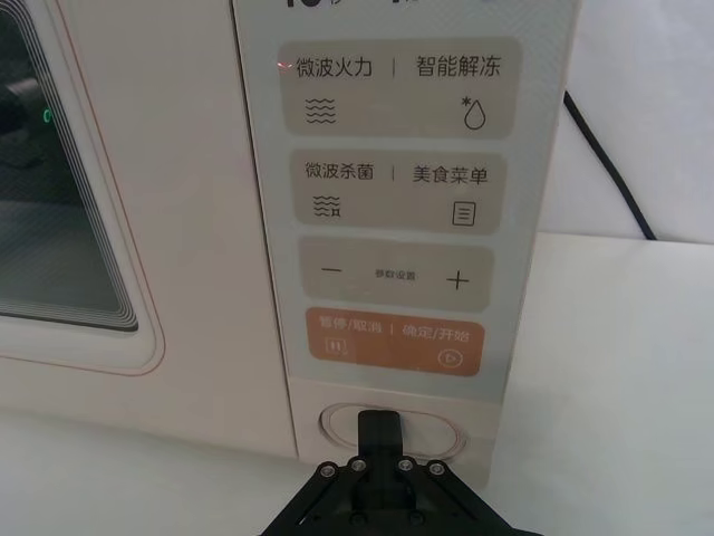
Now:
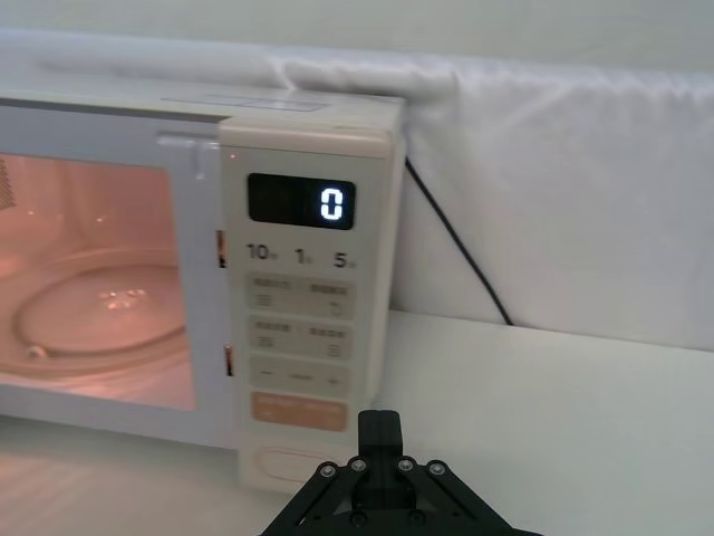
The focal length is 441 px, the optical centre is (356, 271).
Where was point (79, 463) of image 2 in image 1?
[80, 426]
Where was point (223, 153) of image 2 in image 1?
out of view
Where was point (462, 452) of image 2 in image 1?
[631, 411]
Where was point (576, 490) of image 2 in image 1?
out of view
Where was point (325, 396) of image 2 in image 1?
[441, 311]
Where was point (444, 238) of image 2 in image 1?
[562, 121]
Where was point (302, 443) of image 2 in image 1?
[398, 397]
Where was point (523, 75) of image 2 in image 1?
out of view
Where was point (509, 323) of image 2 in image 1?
[650, 238]
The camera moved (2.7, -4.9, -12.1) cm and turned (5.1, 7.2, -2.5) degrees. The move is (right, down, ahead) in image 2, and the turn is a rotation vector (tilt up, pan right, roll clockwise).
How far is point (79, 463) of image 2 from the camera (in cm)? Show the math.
Same point in image 1: (80, 426)
Lens distortion: small
Corrected for the turn = (80, 426) rotated by (-5.1, -7.2, 2.5) degrees = (-26, 474)
Disparity in x = -26 - 79 = -105 px
Pixels from centre = -26 - 356 = -382 px
Depth = (focal length * move right - pixels from centre * move ahead) / disparity = (441 * 2.7 - (-382) * (-12.1)) / (-105) = (1190.7 - 4622.2) / (-105) = -3431.5 / (-105) = 32.7 cm
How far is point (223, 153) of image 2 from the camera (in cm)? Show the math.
Same point in image 1: out of view, so can't triangulate
Depth by eye ≈ 20.8 cm
